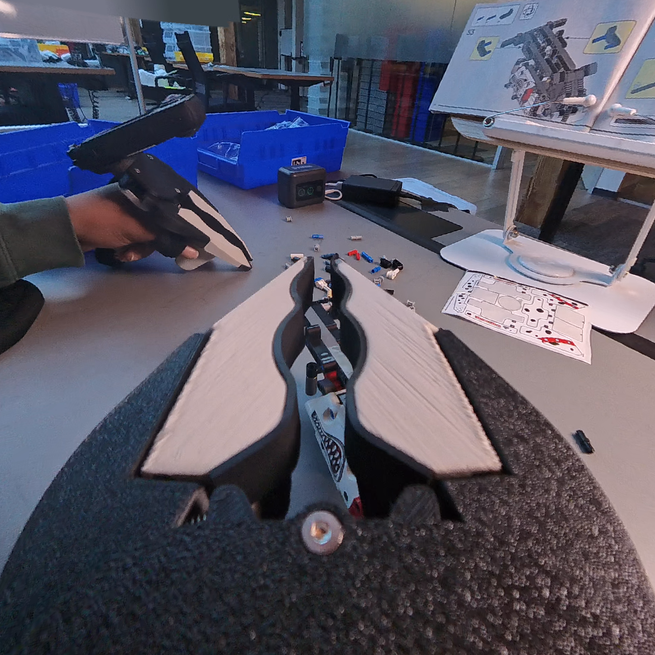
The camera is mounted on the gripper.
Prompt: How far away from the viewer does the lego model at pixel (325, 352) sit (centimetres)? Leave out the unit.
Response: 22.8

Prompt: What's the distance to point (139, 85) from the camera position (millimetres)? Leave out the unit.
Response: 2069

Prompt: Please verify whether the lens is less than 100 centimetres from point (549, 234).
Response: nope

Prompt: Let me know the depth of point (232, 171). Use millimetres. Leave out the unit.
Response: 642

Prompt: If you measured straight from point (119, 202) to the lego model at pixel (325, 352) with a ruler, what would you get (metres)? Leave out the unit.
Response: 0.276

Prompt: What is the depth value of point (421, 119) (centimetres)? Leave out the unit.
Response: 457.0

